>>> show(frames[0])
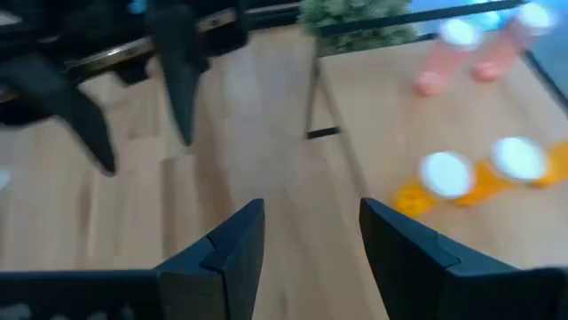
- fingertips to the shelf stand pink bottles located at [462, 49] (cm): 17.6
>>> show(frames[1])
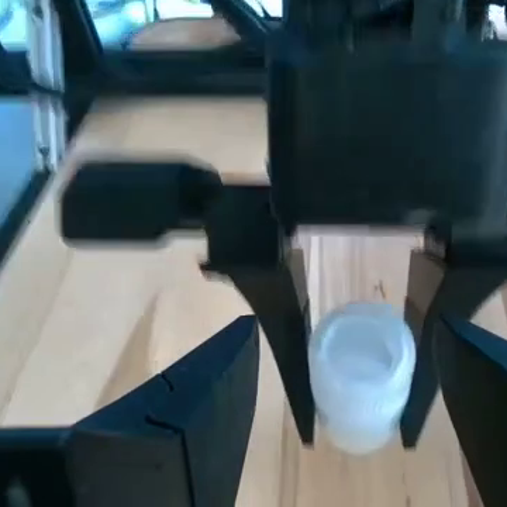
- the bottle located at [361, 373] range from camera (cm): 13.4
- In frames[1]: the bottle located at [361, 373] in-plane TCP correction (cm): right by 0.4 and down by 2.4
